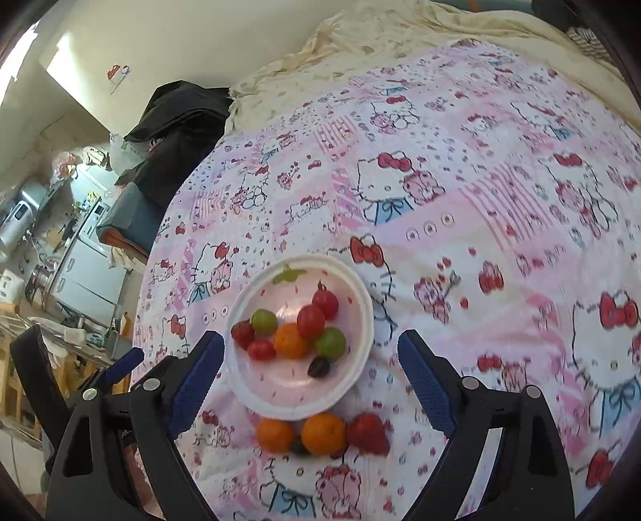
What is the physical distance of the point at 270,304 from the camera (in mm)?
326

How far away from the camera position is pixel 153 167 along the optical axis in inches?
24.58

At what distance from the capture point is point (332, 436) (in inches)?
7.06

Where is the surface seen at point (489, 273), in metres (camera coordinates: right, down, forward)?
(0.170, 0.006, 0.190)

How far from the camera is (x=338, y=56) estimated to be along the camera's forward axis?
2.671ft

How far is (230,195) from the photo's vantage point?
1.667ft

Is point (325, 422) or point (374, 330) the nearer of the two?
point (325, 422)

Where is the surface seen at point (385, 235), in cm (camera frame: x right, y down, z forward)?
(8.5, -3.6, 27.1)

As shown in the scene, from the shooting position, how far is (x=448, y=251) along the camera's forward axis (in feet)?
0.73

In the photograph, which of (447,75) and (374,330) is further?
(447,75)

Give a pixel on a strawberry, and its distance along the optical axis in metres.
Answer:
[369, 434], 0.167 metres

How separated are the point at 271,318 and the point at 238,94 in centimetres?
134.5

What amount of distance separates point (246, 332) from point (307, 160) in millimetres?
330

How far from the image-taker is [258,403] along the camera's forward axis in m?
0.24

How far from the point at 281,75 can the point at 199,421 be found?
4.515ft

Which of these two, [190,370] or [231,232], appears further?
[231,232]

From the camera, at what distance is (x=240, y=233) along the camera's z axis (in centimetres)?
43.2

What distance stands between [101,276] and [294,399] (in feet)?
8.94
